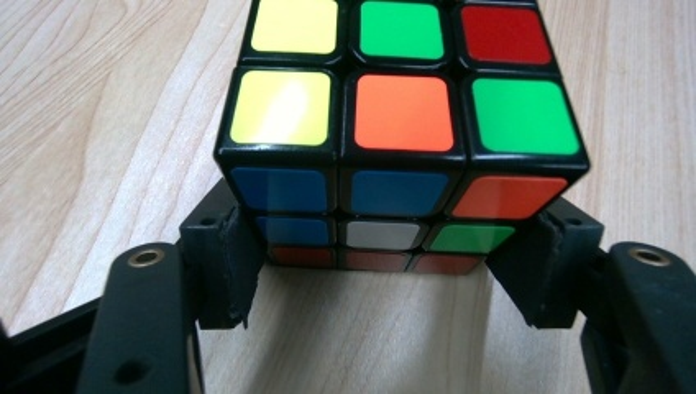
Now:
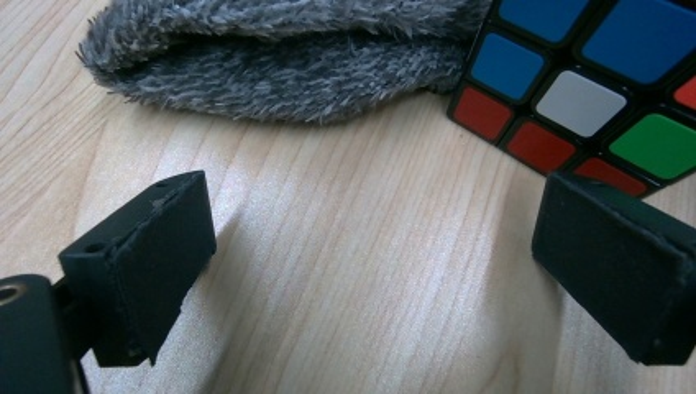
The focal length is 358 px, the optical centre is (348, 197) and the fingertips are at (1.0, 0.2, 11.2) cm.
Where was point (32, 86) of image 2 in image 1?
[41, 46]
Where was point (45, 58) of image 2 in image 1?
[52, 25]
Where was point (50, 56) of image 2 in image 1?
[57, 23]
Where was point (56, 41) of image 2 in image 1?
[62, 12]
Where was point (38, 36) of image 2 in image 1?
[45, 9]
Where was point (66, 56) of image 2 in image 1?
[71, 23]
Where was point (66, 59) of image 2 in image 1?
[72, 26]
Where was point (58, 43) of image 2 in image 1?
[63, 13]
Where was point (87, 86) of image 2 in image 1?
[91, 46]
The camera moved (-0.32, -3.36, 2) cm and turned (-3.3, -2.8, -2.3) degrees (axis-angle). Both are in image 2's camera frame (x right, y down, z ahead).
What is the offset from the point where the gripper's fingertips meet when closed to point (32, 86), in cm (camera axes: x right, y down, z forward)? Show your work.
Same point in image 1: (41, 46)
Lens distortion: small
Corrected for the turn = (41, 46) rotated by (3.3, 2.8, 2.3) degrees = (69, 16)
Disparity in y = 16 - 86 = -70 px
Pixels from centre = 16 - 197 = -181 px
Depth = (focal length * move down - pixels from centre * move ahead) / disparity = (358 * (-3.36) - (-181) * 2) / (-70) = (-1202.88 - (-362)) / (-70) = -840.88 / (-70) = 12.0 cm
Right of the camera = (x - centre x) * depth / focal length = (32 - 348) * 12.0 / 358 = -10.6 cm
Down from the camera = (y - centre y) * depth / focal length = (86 - 197) * 12.0 / 358 = -3.7 cm
From the fingertips = (right, down, depth) - fingertips = (-10.6, -3.7, 12.0) - (1.0, 0.2, 11.2) = (-11.6, -3.9, 0.8) cm
Between the fingers? no
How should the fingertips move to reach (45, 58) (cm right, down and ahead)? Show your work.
Same point in image 1: (52, 25)
Lens distortion: small
Corrected for the turn = (52, 25) rotated by (3.3, 2.8, 2.3) degrees = (79, -5)
Disparity in y = -5 - 58 = -63 px
Pixels from centre = -5 - 197 = -202 px
Depth = (focal length * move down - pixels from centre * move ahead) / disparity = (358 * (-3.36) - (-202) * 2) / (-63) = (-1202.88 - (-404)) / (-63) = -798.88 / (-63) = 12.7 cm
Right of the camera: about -10.9 cm
Down from the camera: about -5.0 cm
From the fingertips = (right, down, depth) - fingertips = (-10.9, -5.0, 12.7) - (1.0, 0.2, 11.2) = (-11.9, -5.2, 1.5) cm
Between the fingers? no
